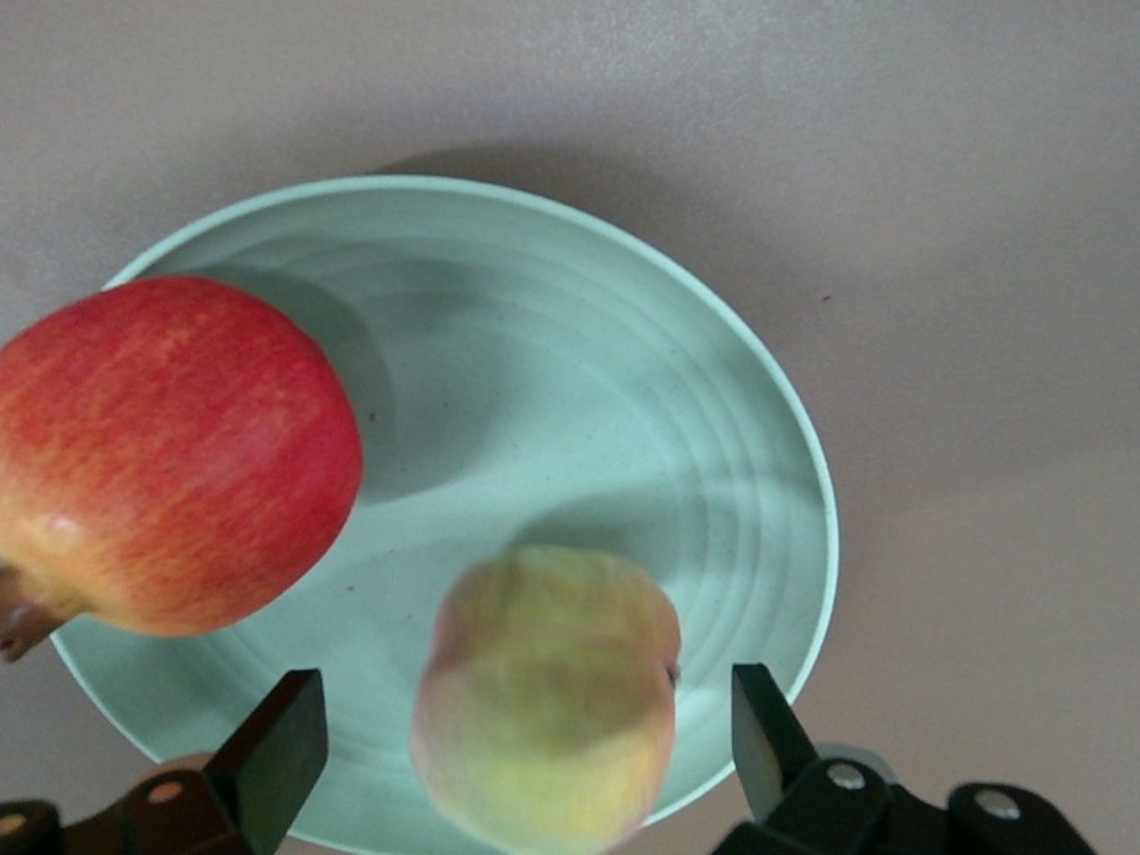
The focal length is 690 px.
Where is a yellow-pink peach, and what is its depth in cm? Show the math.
Position in the image: (549, 697)
Edge pixels: (419, 685), (674, 717)
Apparent size = sqrt((674 - 419)^2 + (717 - 685)^2) = 257 px
Actual size: about 6.6 cm
Depth = focal length * actual size / apparent size = 690 * 6.6 / 257 = 17.7 cm
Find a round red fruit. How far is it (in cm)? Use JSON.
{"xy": [170, 455], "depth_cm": 12.8}
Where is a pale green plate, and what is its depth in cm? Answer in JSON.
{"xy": [588, 357], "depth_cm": 19.0}
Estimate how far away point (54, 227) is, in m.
0.18
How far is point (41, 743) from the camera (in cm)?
25.3
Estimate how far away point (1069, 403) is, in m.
0.20
